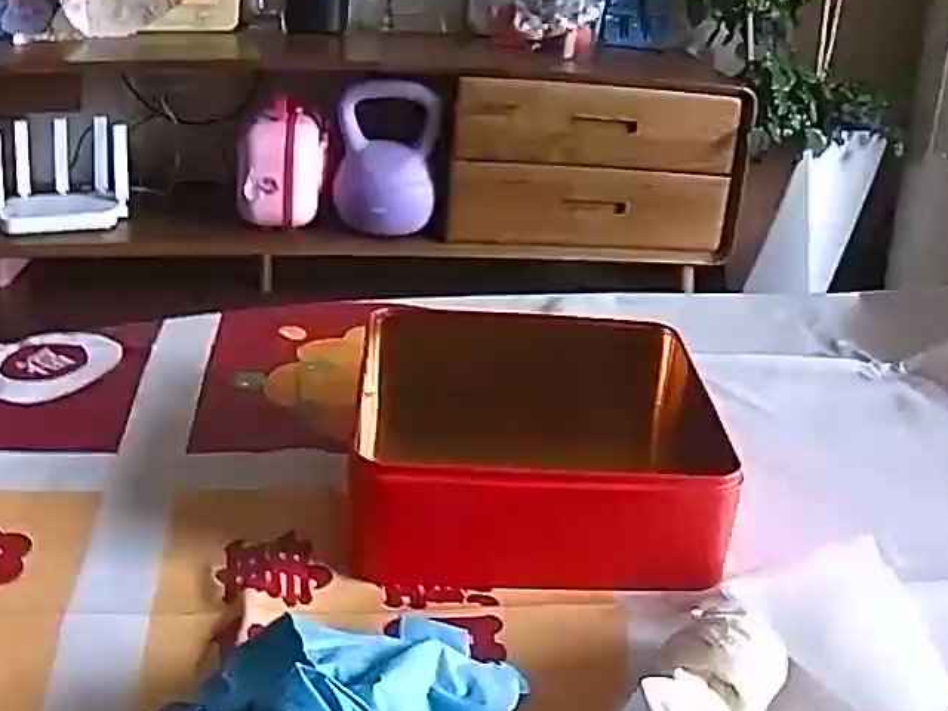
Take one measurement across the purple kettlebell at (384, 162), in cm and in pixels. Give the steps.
Real size ≈ 26.6 cm
Edge pixels: (379, 234), (391, 80)
Size in the image = sqrt((391 - 379)^2 + (234 - 80)^2) = 154 px
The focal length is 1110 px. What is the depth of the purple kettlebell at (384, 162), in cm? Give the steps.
Distance from the camera = focal length * real size / size in the image = 1110 * 26.6 / 154 = 191.7 cm
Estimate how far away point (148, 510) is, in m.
0.536
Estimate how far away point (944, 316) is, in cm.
83.2
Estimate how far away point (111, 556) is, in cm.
49.6
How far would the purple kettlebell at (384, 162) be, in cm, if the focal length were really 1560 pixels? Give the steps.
Distance from the camera = focal length * real size / size in the image = 1560 * 26.6 / 154 = 269.5 cm
